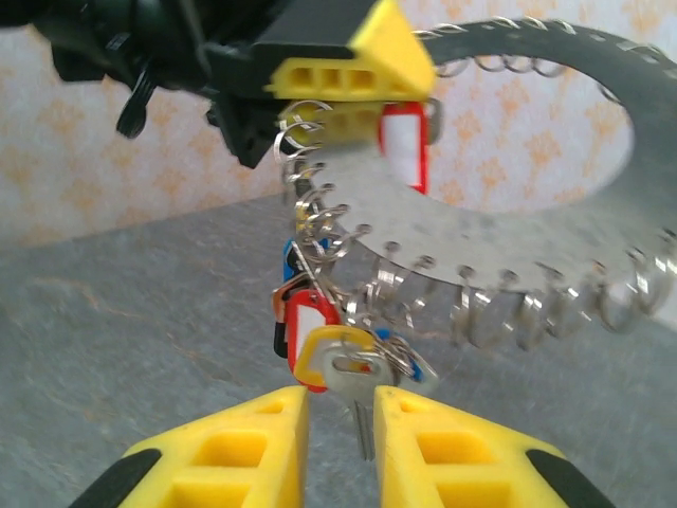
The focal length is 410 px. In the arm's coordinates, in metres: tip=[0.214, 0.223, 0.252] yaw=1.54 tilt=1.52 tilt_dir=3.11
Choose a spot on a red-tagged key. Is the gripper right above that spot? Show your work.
Red-tagged key: pixel (309, 311)
Where the gripper would land: below the image
Offset right in the image ≈ -0.012 m
Offset up in the image ≈ 0.057 m
Image right, in the arm's axes = (cos(yaw), sin(yaw)) = (cos(1.54), sin(1.54)) = (0.031, 1.000)
Image up, in the arm's axes = (-sin(yaw), cos(yaw)) = (-1.000, 0.031)
Move = offset right × image right + offset up × image up = -0.012 × (0.031, 1.000) + 0.057 × (-1.000, 0.031) = (-0.057, -0.010) m
Target = tip + move = (0.214, 0.223) + (-0.057, -0.010) = (0.157, 0.213) m
Distance to move = √((-0.057)² + (-0.010)²) = 0.058 m
Lined up (within 0.02 m)? 0.058 ≥ 0.02, so no
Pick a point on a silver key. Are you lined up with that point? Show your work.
Silver key: pixel (353, 385)
Where the gripper would land: below the image
Offset right in the image ≈ 0.004 m
Offset up in the image ≈ 0.033 m
Image right, in the arm's axes = (cos(yaw), sin(yaw)) = (cos(1.54), sin(1.54)) = (0.031, 1.000)
Image up, in the arm's axes = (-sin(yaw), cos(yaw)) = (-1.000, 0.031)
Move = offset right × image right + offset up × image up = 0.004 × (0.031, 1.000) + 0.033 × (-1.000, 0.031) = (-0.033, 0.005) m
Target = tip + move = (0.214, 0.223) + (-0.033, 0.005) = (0.181, 0.228) m
Distance to move = √((-0.033)² + 0.005²) = 0.033 m
Lined up (within 0.02 m)? 0.033 ≥ 0.02, so no
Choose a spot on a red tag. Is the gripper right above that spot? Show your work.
Red tag: pixel (403, 126)
Where the gripper would land: below the image
Offset right in the image ≈ 0.022 m
Offset up in the image ≈ 0.108 m
Image right, in the arm's axes = (cos(yaw), sin(yaw)) = (cos(1.54), sin(1.54)) = (0.031, 1.000)
Image up, in the arm's axes = (-sin(yaw), cos(yaw)) = (-1.000, 0.031)
Move = offset right × image right + offset up × image up = 0.022 × (0.031, 1.000) + 0.108 × (-1.000, 0.031) = (-0.107, 0.025) m
Target = tip + move = (0.214, 0.223) + (-0.107, 0.025) = (0.107, 0.248) m
Distance to move = √((-0.107)² + 0.025²) = 0.110 m
Lined up (within 0.02 m)? 0.110 ≥ 0.02, so no
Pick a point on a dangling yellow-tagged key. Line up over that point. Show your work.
Dangling yellow-tagged key: pixel (323, 338)
Where the gripper would land: below the image
Offset right in the image ≈ -0.006 m
Offset up in the image ≈ 0.038 m
Image right, in the arm's axes = (cos(yaw), sin(yaw)) = (cos(1.54), sin(1.54)) = (0.031, 1.000)
Image up, in the arm's axes = (-sin(yaw), cos(yaw)) = (-1.000, 0.031)
Move = offset right × image right + offset up × image up = -0.006 × (0.031, 1.000) + 0.038 × (-1.000, 0.031) = (-0.038, -0.005) m
Target = tip + move = (0.214, 0.223) + (-0.038, -0.005) = (0.176, 0.218) m
Distance to move = √((-0.038)² + (-0.005)²) = 0.038 m
Lined up before moving (within 0.02 m)? 0.038 ≥ 0.02, so no
